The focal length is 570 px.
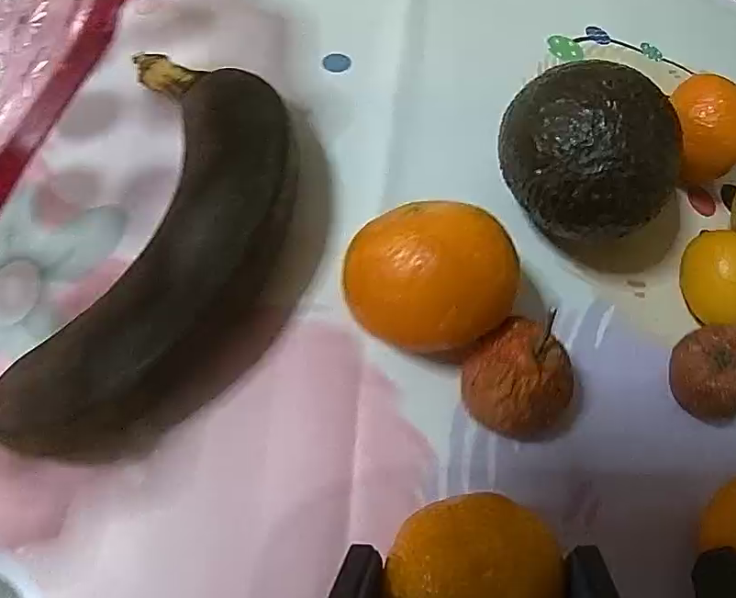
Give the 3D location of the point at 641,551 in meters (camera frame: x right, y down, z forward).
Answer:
(0.084, 0.077, 0.148)

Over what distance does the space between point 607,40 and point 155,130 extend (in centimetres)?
19.8

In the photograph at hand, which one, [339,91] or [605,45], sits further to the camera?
[605,45]

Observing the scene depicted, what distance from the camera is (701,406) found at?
154mm

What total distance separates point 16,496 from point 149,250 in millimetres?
81

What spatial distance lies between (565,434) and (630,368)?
0.112ft

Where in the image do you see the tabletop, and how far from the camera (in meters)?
[249, 441], 0.150 meters

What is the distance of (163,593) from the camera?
0.13m

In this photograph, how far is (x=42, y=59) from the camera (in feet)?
0.51

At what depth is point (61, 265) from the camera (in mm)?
162

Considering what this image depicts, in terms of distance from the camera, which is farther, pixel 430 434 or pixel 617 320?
pixel 617 320

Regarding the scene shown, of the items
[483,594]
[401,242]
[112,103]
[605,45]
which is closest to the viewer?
[483,594]

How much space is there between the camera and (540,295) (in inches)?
6.93

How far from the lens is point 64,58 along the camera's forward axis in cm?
10.6

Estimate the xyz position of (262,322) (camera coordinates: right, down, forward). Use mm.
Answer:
(-30, 6, 162)

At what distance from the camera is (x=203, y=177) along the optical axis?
0.15 m

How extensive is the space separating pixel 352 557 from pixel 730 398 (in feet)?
0.41

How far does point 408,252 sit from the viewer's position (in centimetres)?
13.4
